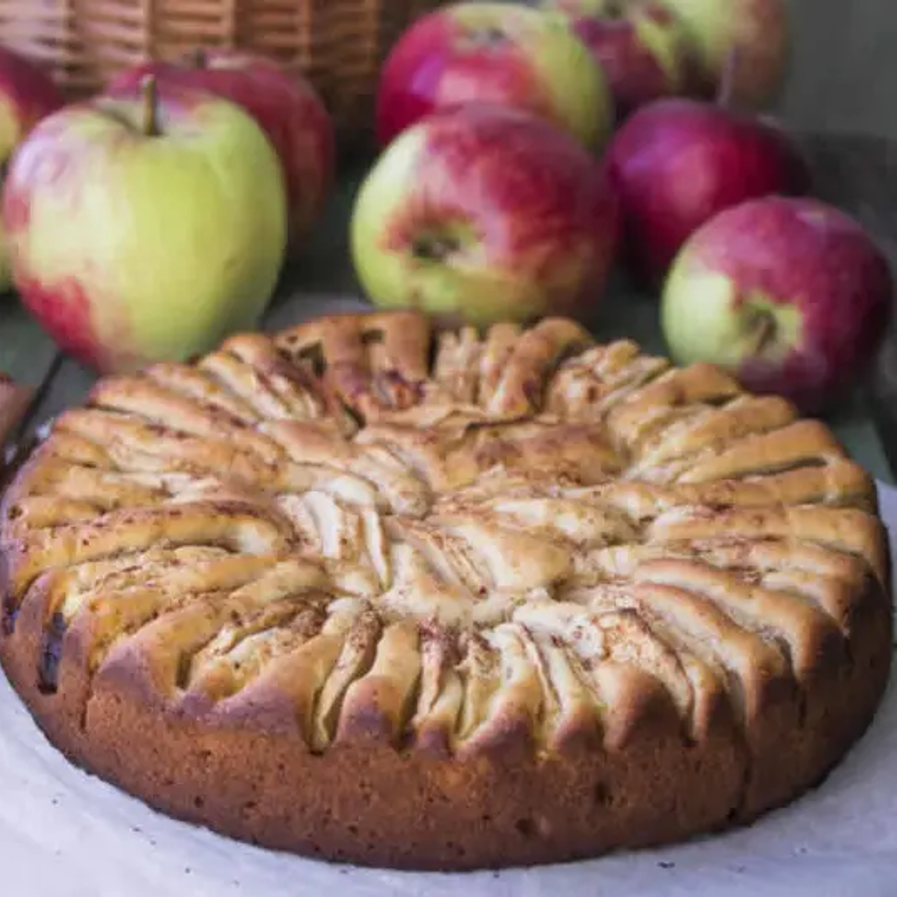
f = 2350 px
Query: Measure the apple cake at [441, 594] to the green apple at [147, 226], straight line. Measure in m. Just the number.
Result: 0.171
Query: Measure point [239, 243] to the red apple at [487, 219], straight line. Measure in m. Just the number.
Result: 0.071
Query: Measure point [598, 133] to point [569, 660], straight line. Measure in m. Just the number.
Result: 0.289
